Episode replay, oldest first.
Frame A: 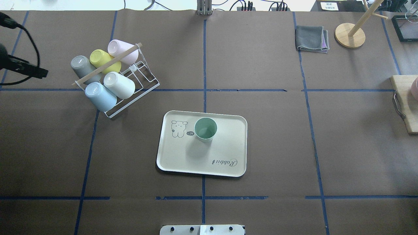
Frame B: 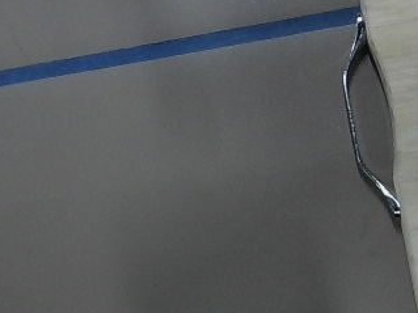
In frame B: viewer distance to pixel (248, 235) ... 35.8 centimeters.
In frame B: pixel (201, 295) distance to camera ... 36.5 centimeters.
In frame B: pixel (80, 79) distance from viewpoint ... 38.4 centimeters.
